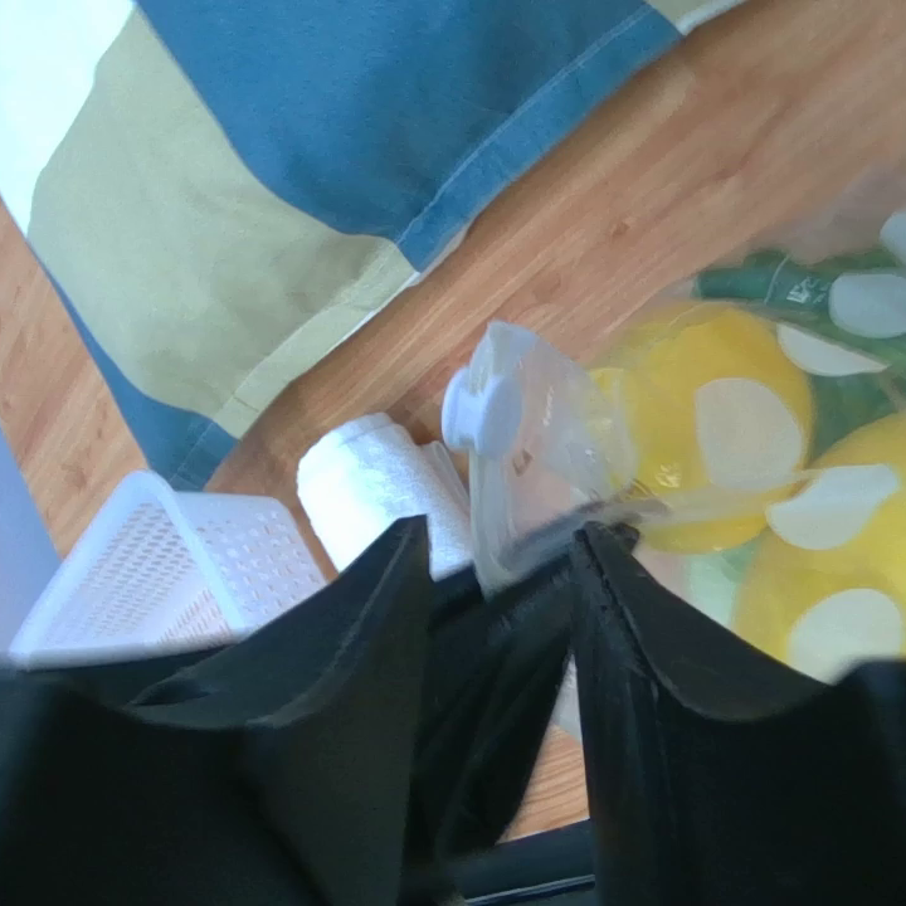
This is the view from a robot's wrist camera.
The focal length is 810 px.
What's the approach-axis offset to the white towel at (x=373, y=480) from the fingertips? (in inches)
The white towel at (x=373, y=480): 7.5 in.
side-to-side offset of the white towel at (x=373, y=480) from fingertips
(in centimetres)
My estimate is 6.9 cm left.
